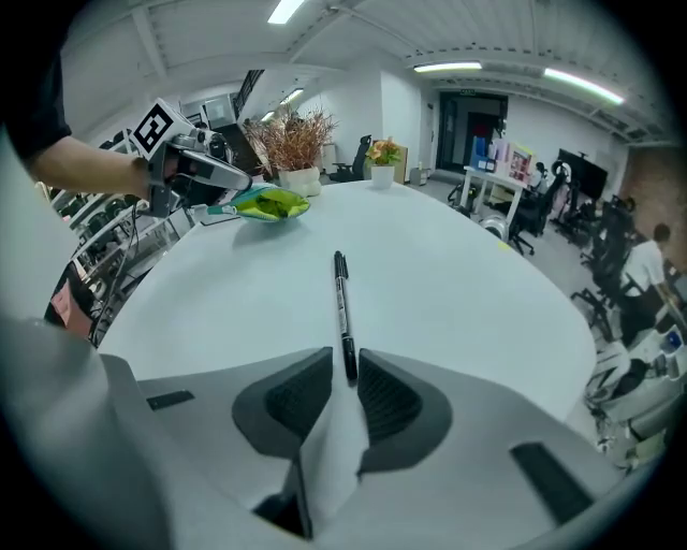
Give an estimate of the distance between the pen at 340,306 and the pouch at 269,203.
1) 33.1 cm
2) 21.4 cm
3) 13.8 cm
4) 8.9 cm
2
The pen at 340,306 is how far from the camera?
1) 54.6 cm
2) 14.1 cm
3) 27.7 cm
2
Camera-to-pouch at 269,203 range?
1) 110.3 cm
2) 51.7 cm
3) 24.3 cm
3
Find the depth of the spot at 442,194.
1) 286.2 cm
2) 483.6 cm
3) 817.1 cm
1
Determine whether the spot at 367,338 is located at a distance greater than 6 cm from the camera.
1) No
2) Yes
2
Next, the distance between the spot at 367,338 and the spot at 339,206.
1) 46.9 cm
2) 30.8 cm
2
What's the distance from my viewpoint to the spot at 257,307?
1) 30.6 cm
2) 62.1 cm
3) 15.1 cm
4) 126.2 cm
3
